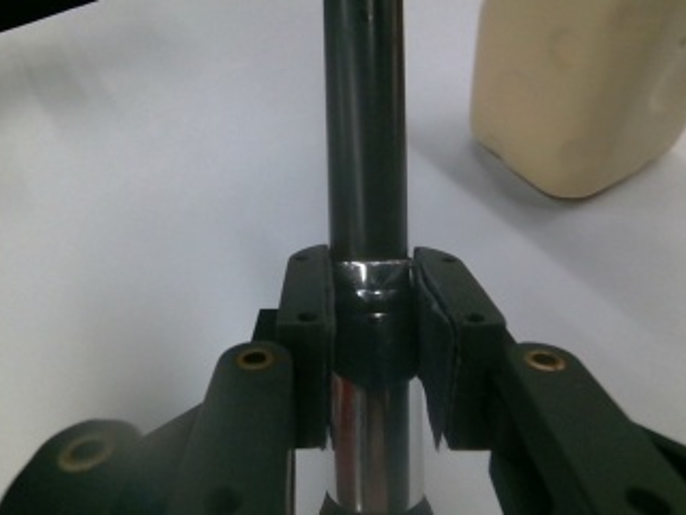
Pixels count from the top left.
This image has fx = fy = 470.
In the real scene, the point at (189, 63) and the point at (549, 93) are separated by 28.0 centimeters, point to point.
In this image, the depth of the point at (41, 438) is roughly 18.8 centimeters.
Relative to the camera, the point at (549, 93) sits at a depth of 19.1 centimeters.
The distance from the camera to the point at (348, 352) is 8.9 centimeters.
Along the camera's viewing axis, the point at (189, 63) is 36.1 centimeters out.
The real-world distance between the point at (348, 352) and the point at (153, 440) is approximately 3.8 centimeters.
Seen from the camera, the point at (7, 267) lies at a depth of 25.0 centimeters.
